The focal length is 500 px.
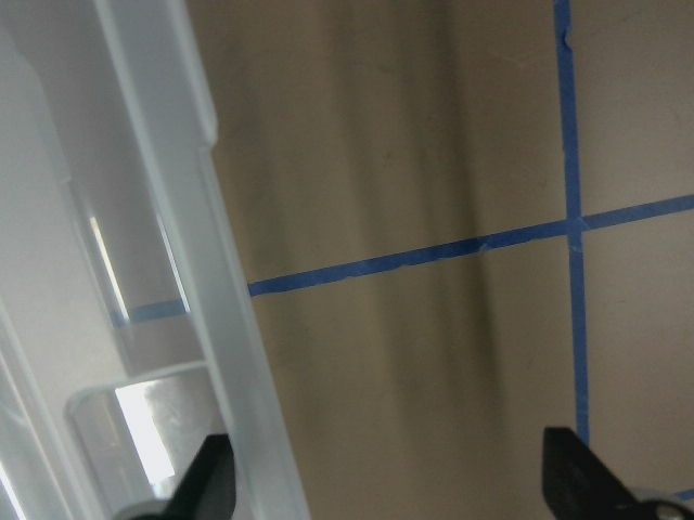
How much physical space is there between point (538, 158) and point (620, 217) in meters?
0.072

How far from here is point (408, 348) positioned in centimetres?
33.4

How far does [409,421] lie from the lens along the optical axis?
13.71 inches

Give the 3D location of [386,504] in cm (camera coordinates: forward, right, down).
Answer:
(36.3, 2.4, 18.0)

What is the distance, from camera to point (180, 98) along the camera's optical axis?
0.278 metres

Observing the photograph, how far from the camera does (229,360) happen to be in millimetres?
320

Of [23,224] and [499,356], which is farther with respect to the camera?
[499,356]

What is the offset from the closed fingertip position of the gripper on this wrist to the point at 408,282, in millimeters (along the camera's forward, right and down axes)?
(163, 24, -44)

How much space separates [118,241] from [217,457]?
7.99 inches

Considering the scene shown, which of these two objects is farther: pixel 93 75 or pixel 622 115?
pixel 622 115

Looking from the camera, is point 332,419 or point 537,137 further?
point 332,419

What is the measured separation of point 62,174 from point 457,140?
0.749 feet

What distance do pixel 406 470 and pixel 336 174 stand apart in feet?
0.708

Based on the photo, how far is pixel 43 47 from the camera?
26.4 centimetres

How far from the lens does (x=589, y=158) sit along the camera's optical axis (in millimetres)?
316

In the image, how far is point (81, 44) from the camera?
0.871 ft

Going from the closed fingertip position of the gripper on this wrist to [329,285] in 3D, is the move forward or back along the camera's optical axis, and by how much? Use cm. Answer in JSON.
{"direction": "forward", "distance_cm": 15.6}

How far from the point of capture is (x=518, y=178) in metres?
0.314

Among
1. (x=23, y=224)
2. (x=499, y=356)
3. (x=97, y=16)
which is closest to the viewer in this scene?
(x=97, y=16)

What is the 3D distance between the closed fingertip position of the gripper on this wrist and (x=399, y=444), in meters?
0.207

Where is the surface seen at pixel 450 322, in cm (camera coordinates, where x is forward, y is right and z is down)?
(33.3, 6.4, 4.4)

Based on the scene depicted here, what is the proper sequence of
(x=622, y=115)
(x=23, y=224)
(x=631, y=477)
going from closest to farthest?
(x=23, y=224) → (x=622, y=115) → (x=631, y=477)

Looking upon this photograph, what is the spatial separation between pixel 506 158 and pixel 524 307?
100 millimetres

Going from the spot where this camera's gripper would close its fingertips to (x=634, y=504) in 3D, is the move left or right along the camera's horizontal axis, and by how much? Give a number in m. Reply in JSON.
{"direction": "right", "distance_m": 0.051}

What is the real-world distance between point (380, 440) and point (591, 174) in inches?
8.90

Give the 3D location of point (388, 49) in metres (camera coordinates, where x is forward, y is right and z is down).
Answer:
(0.285, 0.020, -0.118)

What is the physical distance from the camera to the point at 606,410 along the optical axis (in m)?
0.366
